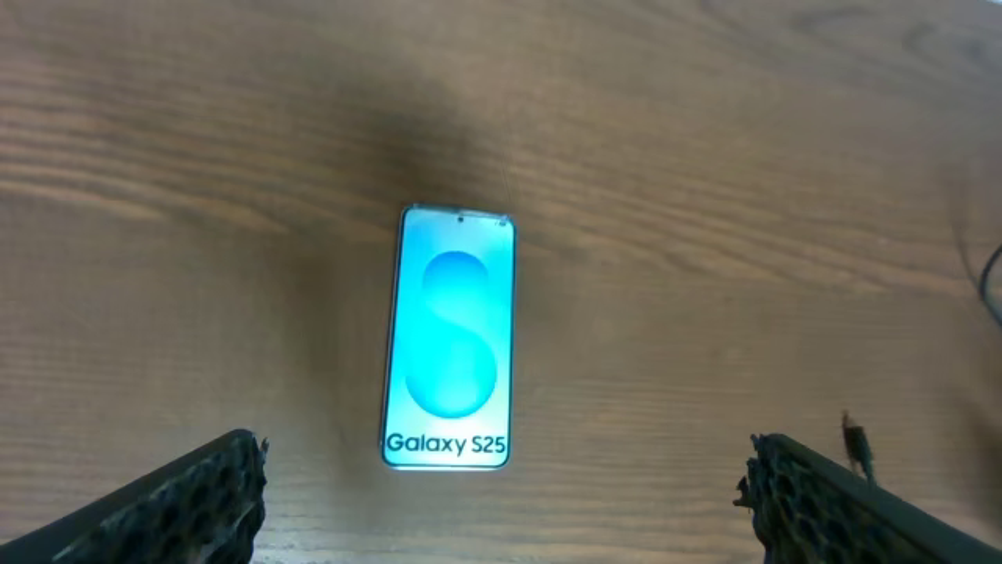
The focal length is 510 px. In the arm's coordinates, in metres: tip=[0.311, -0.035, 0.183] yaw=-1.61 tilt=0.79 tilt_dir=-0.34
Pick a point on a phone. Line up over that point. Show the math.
Phone: at (446, 398)
Spot straight below the gripper: (399, 445)
Error right in the image: about 0.024 m
Error up in the image: about 0.024 m
Image right, in the arm's axes = (cos(yaw), sin(yaw)) = (cos(-1.61), sin(-1.61)) = (-0.039, -0.999)
Image up, in the arm's axes = (-sin(yaw), cos(yaw)) = (0.999, -0.039)
Move = error right * image right + error up * image up = 0.024 * (-0.039, -0.999) + 0.024 * (0.999, -0.039) = (0.023, -0.025) m
New position = tip + move = (0.311, -0.035) + (0.023, -0.025) = (0.334, -0.060) m
Length of the move = sqrt(0.023^2 + (-0.025)^2) = 0.034 m
Lined up before the move (within 0.02 m)? 0.034 >= 0.02, so no
